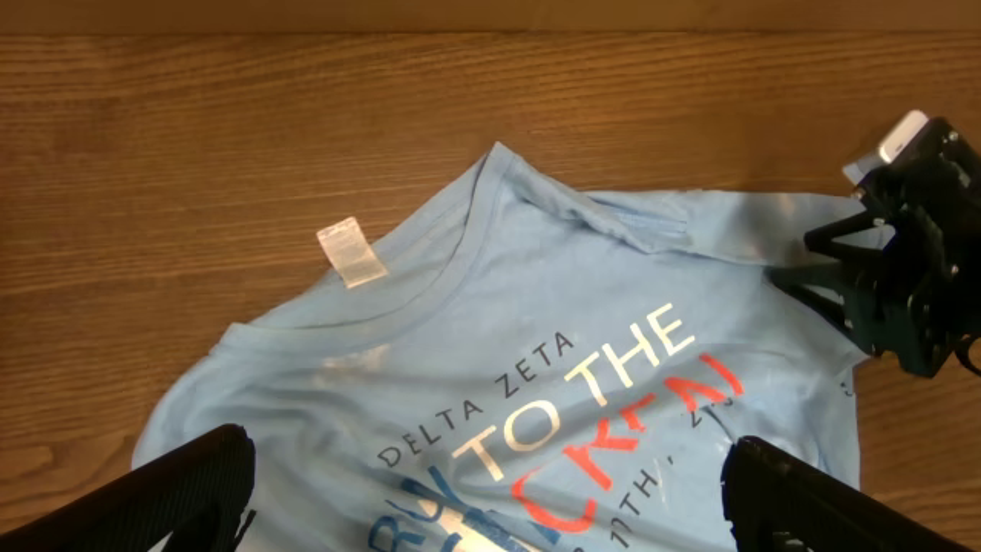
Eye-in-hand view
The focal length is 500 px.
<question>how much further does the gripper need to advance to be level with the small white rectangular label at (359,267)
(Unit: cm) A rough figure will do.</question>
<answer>22</answer>
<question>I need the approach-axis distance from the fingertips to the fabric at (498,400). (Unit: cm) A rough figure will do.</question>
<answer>18</answer>
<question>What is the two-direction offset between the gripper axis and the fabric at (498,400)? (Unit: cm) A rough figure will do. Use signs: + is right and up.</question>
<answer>[1, -14]</answer>
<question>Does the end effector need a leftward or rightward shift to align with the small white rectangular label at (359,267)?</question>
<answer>left</answer>
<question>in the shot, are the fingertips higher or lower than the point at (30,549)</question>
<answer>higher</answer>
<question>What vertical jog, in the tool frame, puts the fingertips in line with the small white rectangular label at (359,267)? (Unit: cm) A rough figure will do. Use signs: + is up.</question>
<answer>-6</answer>
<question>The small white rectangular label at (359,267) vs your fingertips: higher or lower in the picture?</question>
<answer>higher</answer>
